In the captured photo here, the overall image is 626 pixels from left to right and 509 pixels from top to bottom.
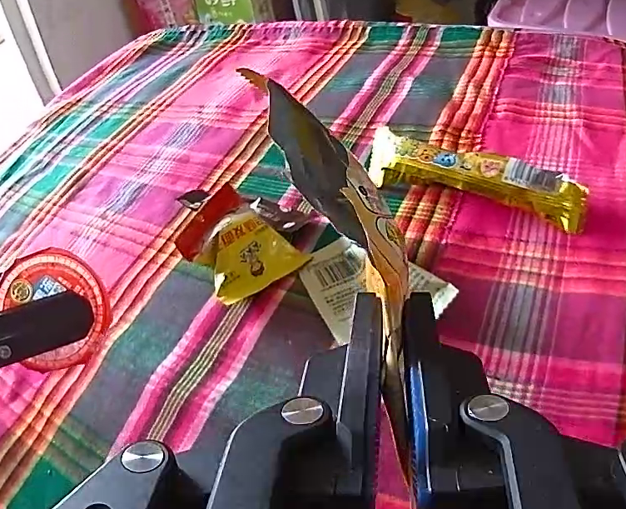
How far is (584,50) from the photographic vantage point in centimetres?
36.0

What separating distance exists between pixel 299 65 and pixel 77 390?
0.336 metres

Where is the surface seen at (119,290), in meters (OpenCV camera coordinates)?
(-0.114, 0.023, 0.287)

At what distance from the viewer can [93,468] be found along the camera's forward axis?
0.208 m

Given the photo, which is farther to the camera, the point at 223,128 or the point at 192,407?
the point at 223,128

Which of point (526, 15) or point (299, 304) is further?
point (526, 15)

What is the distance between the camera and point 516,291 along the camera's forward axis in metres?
0.223

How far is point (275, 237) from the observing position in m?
0.268

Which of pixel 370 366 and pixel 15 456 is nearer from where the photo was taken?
pixel 370 366

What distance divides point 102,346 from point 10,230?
179 millimetres

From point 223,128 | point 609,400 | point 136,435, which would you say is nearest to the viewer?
point 609,400

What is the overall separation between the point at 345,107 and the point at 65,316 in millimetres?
272

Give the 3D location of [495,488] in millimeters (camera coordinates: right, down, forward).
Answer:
(25, 34, 65)

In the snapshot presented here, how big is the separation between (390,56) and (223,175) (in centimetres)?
19.1

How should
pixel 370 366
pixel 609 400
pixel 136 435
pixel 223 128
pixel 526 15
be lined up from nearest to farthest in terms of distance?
pixel 370 366, pixel 609 400, pixel 136 435, pixel 223 128, pixel 526 15

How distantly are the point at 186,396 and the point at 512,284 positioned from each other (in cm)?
16.0

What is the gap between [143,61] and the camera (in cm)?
54.5

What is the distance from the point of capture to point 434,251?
0.253 metres

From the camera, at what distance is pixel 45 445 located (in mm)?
221

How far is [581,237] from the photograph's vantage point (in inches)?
9.20

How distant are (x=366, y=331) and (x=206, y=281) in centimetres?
19.1

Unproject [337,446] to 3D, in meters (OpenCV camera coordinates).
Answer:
(0.003, 0.030, 0.076)

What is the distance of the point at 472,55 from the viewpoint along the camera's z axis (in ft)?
1.281
